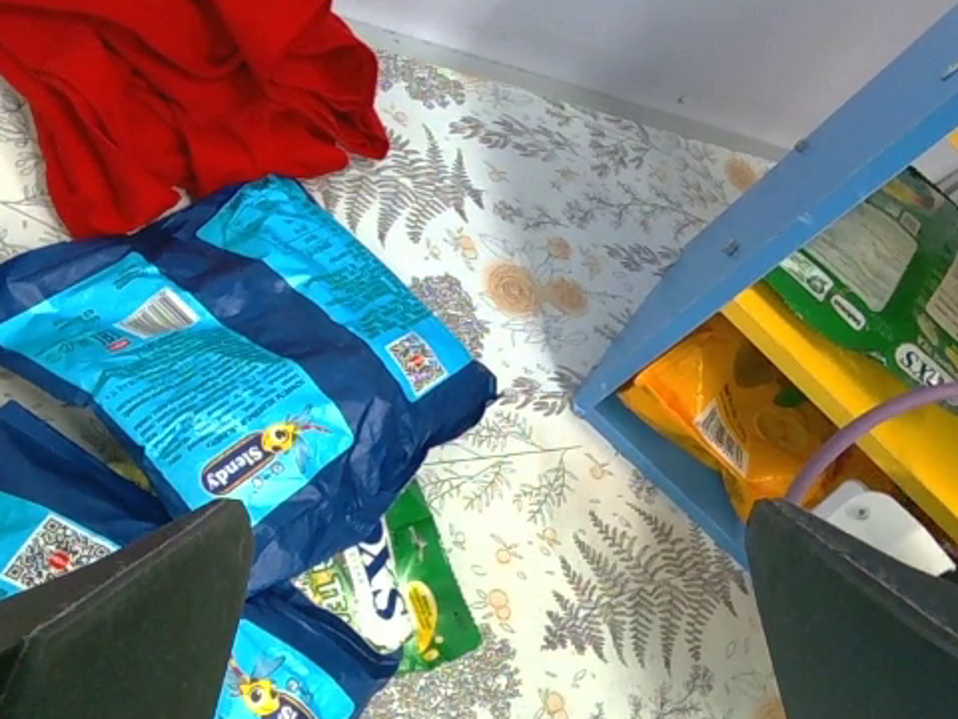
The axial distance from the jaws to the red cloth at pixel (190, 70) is 335 mm.
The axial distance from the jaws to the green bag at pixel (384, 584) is 109 mm.
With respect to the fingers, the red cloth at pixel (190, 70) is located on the left.
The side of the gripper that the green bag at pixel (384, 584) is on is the left.
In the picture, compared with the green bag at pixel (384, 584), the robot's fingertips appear higher.
